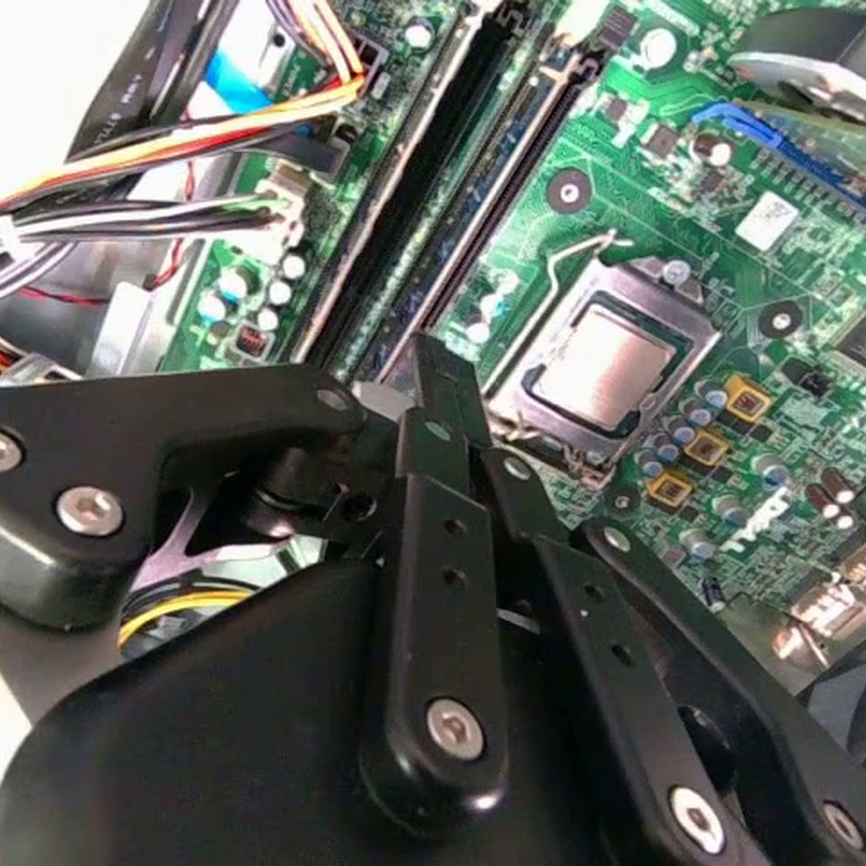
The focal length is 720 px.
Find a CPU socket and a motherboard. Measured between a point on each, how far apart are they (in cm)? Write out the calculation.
CPU socket: pixel (616, 347), depth ≈ 20.7 cm
Motherboard: pixel (675, 224), depth ≈ 19.5 cm
Offset in the image plane ≈ 3.5 cm
Depth offset = 20.7 - 19.5 = 1.2 cm
Straight-line distance = √(offset in the image plane² + depth offset²) = √(3.5² + 1.2²) = 3.7 cm
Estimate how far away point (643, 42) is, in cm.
17.3
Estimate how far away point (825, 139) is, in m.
0.142
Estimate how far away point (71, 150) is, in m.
0.145
